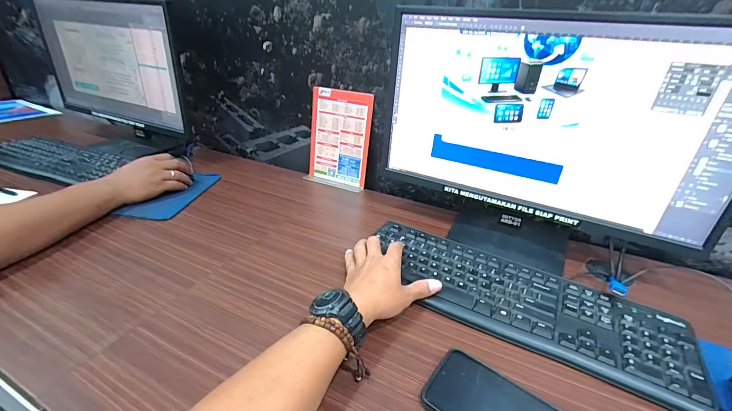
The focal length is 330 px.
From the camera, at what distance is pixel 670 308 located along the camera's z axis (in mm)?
497

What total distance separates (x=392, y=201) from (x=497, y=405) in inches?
19.31

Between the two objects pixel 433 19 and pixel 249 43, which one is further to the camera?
pixel 249 43

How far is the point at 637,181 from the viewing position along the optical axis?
463 millimetres

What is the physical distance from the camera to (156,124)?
85.4 cm

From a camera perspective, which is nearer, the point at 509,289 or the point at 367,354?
the point at 367,354

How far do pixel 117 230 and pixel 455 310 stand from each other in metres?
0.563

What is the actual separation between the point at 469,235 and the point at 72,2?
1.010m

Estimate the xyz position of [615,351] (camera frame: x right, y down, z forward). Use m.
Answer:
(0.285, 0.168, 0.379)

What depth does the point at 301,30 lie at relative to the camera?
72.5cm

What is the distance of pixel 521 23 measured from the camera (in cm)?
46.0

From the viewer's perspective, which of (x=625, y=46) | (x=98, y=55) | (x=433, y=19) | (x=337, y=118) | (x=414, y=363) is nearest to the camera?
(x=414, y=363)

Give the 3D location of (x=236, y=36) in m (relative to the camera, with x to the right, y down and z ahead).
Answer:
(-0.313, -0.410, 0.802)

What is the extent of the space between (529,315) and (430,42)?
42.9cm

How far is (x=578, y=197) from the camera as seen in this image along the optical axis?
0.506m

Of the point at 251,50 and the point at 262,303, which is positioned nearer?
the point at 262,303

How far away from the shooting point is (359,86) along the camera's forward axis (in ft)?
2.343

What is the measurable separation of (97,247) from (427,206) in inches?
24.18

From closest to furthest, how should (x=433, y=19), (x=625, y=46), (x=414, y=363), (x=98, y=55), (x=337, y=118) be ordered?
(x=414, y=363) < (x=625, y=46) < (x=433, y=19) < (x=337, y=118) < (x=98, y=55)

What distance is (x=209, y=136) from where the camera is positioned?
989 mm

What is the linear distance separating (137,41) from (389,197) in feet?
2.181

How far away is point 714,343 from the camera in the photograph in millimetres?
443

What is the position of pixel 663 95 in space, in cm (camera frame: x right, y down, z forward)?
(37.5, -13.9, 41.8)
